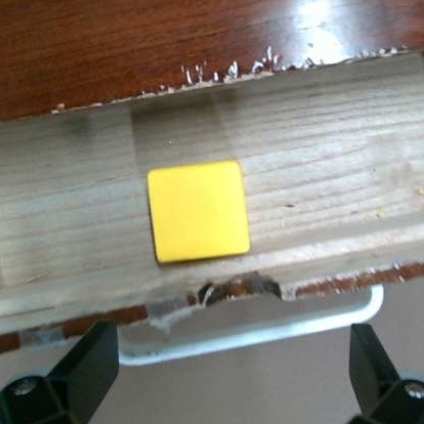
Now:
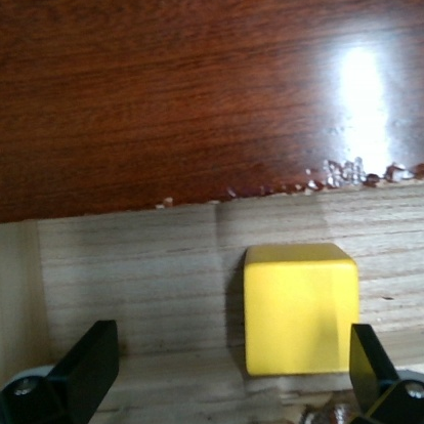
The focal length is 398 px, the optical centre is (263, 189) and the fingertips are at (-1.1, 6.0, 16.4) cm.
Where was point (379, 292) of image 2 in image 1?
[281, 201]
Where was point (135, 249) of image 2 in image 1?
[68, 182]
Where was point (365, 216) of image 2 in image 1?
[263, 137]
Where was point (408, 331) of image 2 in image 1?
[308, 232]
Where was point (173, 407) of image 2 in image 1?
[100, 295]
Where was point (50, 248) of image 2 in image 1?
out of view
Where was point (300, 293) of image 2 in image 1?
[195, 190]
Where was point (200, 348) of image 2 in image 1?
[132, 262]
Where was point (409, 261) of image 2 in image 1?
[304, 173]
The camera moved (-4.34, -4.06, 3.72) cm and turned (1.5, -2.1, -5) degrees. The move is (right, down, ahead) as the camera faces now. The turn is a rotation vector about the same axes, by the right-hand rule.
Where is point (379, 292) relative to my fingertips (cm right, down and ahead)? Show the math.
Same point in image 1: (281, 201)
Lens distortion: small
Corrected for the turn = (281, 201) rotated by (-1.5, 2.1, 5) degrees = (294, 214)
Shift in x = 294 - 379 = -85 px
Pixels from centre = 294 - 263 = 31 px
Depth = (focal length * move right - pixels from centre * move ahead) / shift = (398 * (-4.34) - 31 * 3.72) / (-85) = (-1727.32 - 115.32) / (-85) = -1842.64 / (-85) = 21.7 cm
Right of the camera = (x - centre x) * depth / focal length = (379 - 263) * 21.7 / 398 = 6.3 cm
Down from the camera = (y - centre y) * depth / focal length = (292 - 189) * 21.7 / 398 = 5.6 cm
Offset = (right, down, depth) - fingertips = (6.3, 5.6, 21.7) - (-1.1, 6.0, 16.4) = (7.4, -0.4, 5.3) cm
Between the fingers? no
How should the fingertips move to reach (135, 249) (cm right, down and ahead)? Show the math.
Same point in image 1: (68, 182)
Lens distortion: small
Corrected for the turn = (68, 182) rotated by (-1.5, 2.1, 5) degrees = (87, 176)
Shift in y = 176 - 249 = -73 px
Pixels from centre = 176 - 189 = -13 px
Depth = (focal length * move down - pixels from centre * move ahead) / shift = (398 * (-4.06) - (-13) * 3.72) / (-73) = (-1615.88 - (-48.36)) / (-73) = -1567.52 / (-73) = 21.5 cm
Right of the camera = (x - centre x) * depth / focal length = (135 - 263) * 21.5 / 398 = -6.9 cm
Down from the camera = (y - centre y) * depth / focal length = (249 - 189) * 21.5 / 398 = 3.2 cm
Offset = (right, down, depth) - fingertips = (-6.9, 3.2, 21.5) - (-1.1, 6.0, 16.4) = (-5.8, -2.8, 5.1) cm
Between the fingers? no
